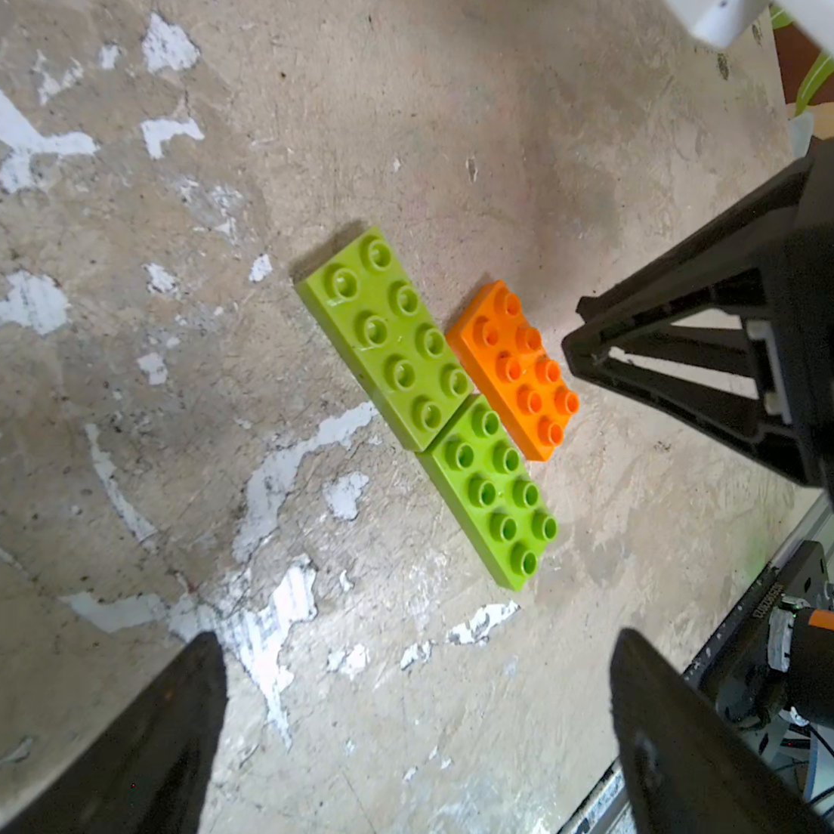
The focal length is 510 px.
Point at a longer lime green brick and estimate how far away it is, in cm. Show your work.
Location: (362, 297)
Edges: (334, 255), (447, 421)
Apparent span = sqrt((447 - 334)^2 + (421 - 255)^2) = 201 px
True span ≈ 6.2 cm
Distance from the camera = focal length * true span / apparent span = 510 * 6.2 / 201 = 15.7 cm
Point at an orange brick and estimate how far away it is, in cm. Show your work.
Location: (492, 338)
Edges: (472, 302), (560, 442)
Apparent span = sqrt((560 - 472)^2 + (442 - 302)^2) = 165 px
True span ≈ 6.6 cm
Distance from the camera = focal length * true span / apparent span = 510 * 6.6 / 165 = 20.4 cm
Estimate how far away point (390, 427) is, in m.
0.172
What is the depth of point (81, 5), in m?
0.125
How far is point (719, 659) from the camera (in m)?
0.294
